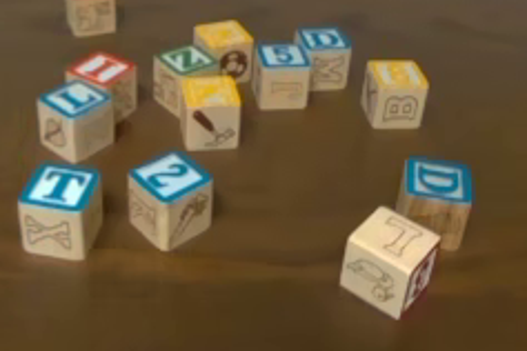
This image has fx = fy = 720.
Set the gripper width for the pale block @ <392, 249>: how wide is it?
3.8 cm
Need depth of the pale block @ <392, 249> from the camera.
30.4 cm
